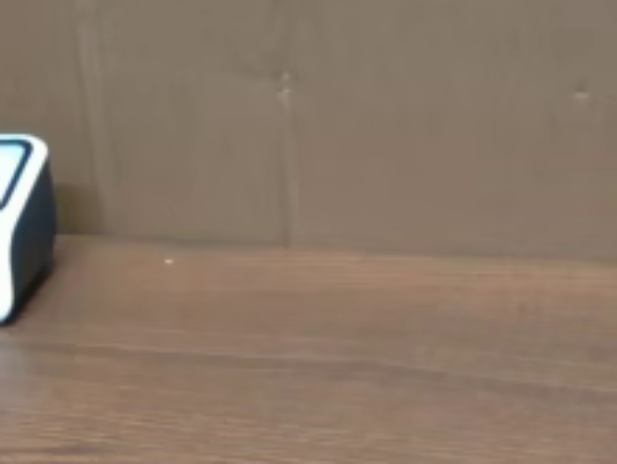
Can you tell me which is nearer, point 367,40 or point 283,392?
point 283,392

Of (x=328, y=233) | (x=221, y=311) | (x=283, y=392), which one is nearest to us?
(x=283, y=392)

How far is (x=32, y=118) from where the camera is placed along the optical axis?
2.215 ft

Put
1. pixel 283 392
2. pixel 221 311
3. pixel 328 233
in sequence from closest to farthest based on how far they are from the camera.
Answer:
1. pixel 283 392
2. pixel 221 311
3. pixel 328 233

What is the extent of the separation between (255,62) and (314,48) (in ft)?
0.138

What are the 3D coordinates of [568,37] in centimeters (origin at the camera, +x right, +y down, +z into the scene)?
(15.9, -11.9, 56.6)

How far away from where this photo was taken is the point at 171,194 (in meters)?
0.671

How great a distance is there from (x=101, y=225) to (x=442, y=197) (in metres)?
0.261

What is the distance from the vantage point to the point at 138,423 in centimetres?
45.6

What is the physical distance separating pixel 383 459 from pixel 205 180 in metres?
0.300

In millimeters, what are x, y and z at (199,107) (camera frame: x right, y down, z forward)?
(-77, -87, 640)

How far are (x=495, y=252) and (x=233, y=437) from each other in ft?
0.874

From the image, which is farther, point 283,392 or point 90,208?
point 90,208

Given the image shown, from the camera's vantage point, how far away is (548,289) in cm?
58.1

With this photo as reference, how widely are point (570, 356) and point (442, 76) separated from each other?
20.0cm

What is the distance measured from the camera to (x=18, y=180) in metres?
0.584

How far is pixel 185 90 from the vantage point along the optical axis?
638 mm

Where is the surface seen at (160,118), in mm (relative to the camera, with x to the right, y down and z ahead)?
(-106, -80, 650)

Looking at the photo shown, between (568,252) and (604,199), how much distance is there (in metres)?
0.044

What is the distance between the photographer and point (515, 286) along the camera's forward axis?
23.13 inches

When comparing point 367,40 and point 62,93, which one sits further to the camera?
point 62,93

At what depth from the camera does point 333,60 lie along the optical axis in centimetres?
60.5

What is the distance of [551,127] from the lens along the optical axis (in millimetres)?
589
